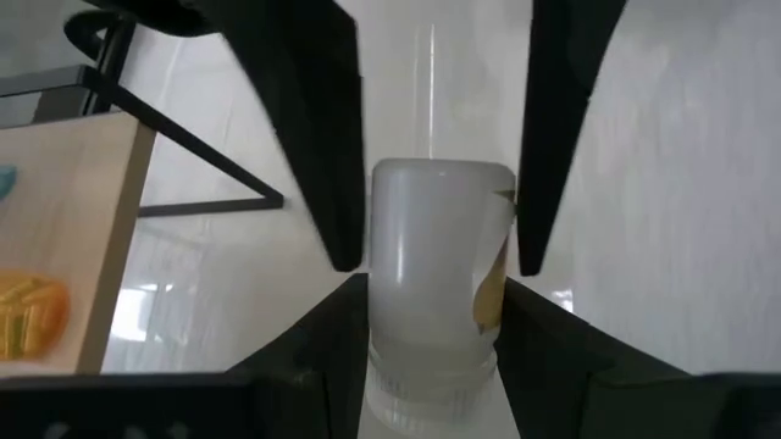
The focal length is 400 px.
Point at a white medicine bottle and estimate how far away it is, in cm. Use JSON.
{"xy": [441, 264], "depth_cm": 7.8}
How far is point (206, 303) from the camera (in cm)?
33.0
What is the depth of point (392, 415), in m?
0.092
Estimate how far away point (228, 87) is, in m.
0.398
